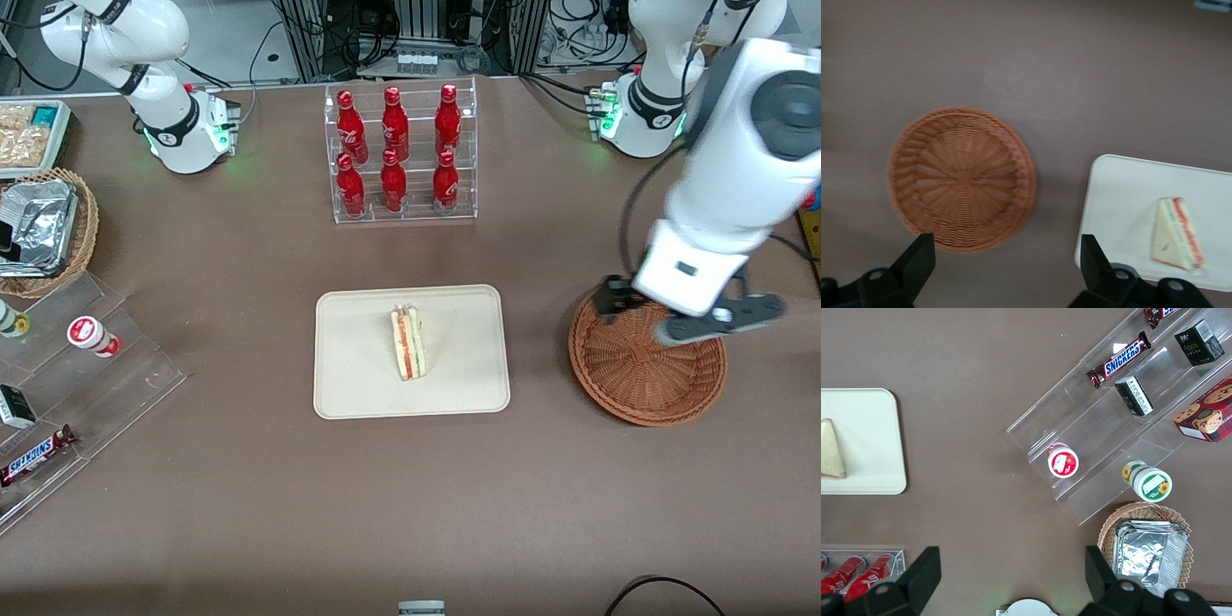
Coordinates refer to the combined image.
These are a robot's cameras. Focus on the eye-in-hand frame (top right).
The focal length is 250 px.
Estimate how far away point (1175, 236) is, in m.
0.531
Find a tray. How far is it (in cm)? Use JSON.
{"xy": [1123, 205], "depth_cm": 53.6}
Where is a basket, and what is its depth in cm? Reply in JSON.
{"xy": [960, 180], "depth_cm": 52.3}
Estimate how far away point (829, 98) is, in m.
0.522
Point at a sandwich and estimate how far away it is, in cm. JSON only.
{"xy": [1178, 235], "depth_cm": 52.8}
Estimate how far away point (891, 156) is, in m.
0.477
